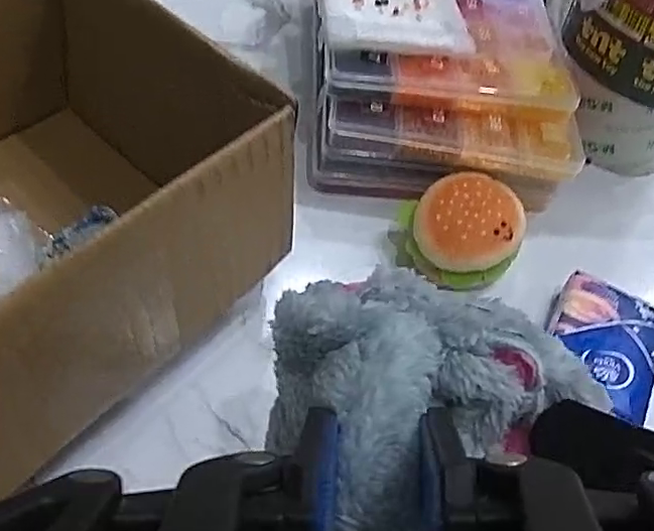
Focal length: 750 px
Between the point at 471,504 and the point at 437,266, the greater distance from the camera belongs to the point at 437,266.
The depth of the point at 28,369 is 21.4 cm.
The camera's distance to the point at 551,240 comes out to 38.1 cm.
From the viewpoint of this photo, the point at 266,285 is 33.7 cm away.
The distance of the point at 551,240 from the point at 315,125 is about 14.2 cm.
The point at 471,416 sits 15.8 cm from the camera.
